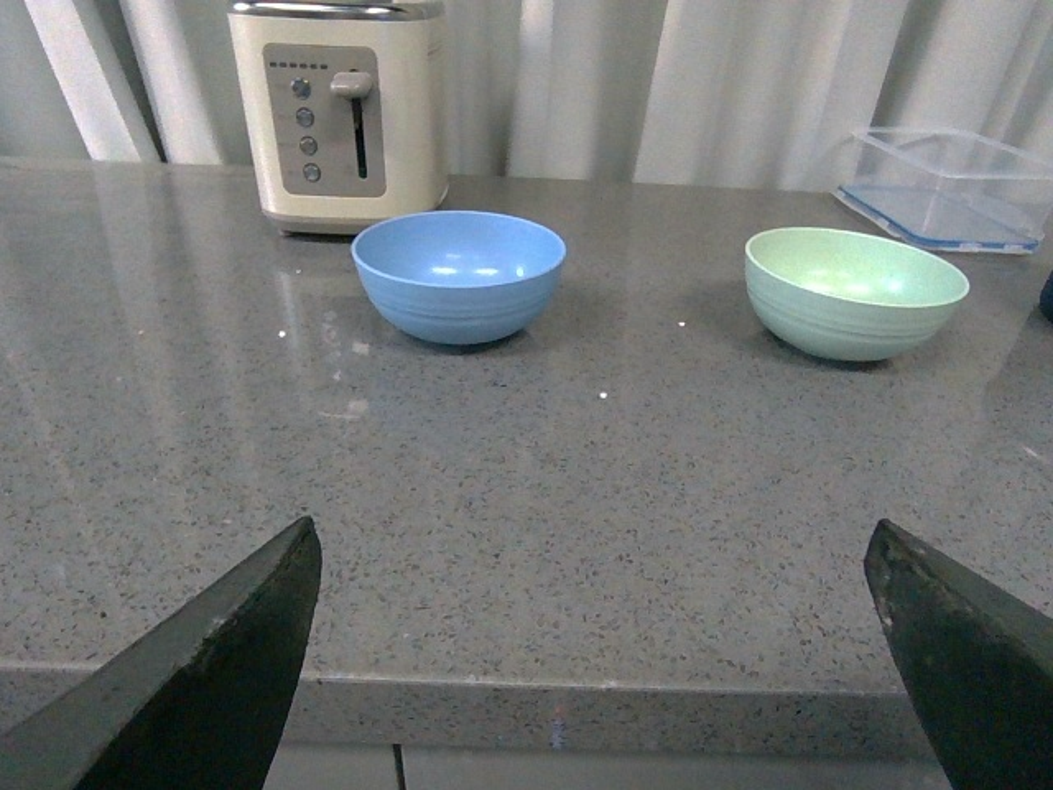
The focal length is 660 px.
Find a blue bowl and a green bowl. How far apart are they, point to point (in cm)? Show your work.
Blue bowl: pixel (469, 292), depth ≈ 36.2 cm
Green bowl: pixel (810, 295), depth ≈ 37.7 cm
Offset in the image plane ≈ 19.5 cm
Depth offset = 37.7 - 36.2 = 1.5 cm
Distance = sqrt(offset in the image plane^2 + depth offset^2) = sqrt(19.5^2 + 1.5^2) = 19.6 cm
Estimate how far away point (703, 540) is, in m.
0.28
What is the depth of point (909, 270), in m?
0.45
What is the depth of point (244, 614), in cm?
7.7
